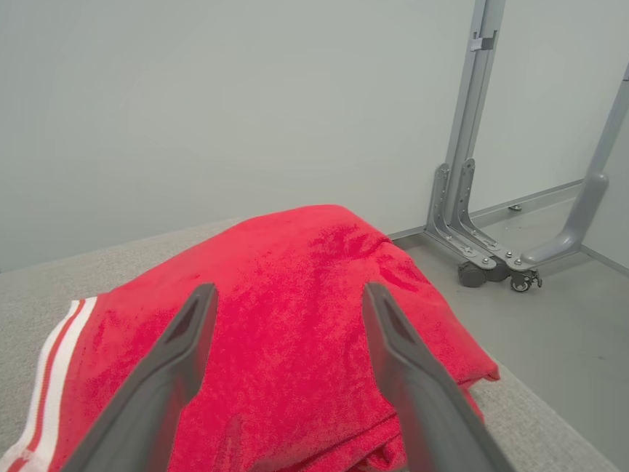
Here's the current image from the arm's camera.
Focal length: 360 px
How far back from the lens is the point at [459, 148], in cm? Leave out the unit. 85.2
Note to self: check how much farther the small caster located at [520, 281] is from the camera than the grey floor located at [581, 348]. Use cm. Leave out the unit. 13.5
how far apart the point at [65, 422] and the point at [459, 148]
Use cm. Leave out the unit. 88.2
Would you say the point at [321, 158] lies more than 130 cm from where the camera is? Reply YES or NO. NO.
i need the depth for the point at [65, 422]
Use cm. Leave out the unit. 12.6
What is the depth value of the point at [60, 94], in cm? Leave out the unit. 50.8
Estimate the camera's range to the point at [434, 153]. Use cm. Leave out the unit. 85.0
